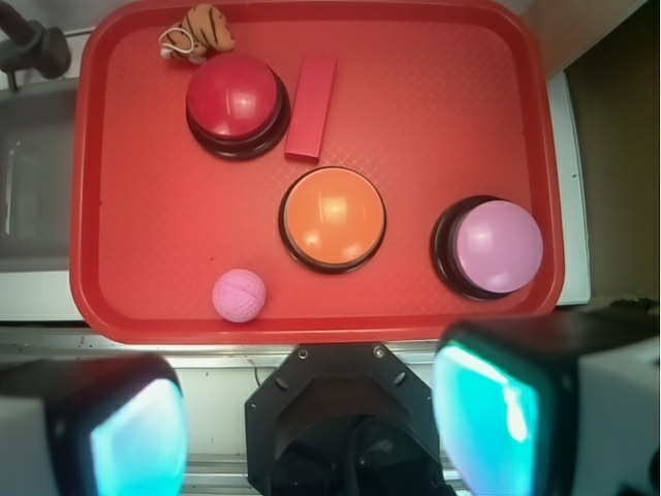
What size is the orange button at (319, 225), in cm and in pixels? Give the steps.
Real span ≈ 8.0 cm
Edge pixels: (285, 243), (379, 196)
Span in the image = sqrt((379 - 285)^2 + (243 - 196)^2) = 105 px
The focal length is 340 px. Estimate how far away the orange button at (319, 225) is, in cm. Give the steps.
Depth = focal length * real span / span in the image = 340 * 8.0 / 105 = 25.9 cm
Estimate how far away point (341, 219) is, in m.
0.25
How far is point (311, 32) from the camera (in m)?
0.29
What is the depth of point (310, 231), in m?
0.25
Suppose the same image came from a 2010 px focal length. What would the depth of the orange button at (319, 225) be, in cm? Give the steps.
Depth = focal length * real span / span in the image = 2010 * 8.0 / 105 = 153.1 cm
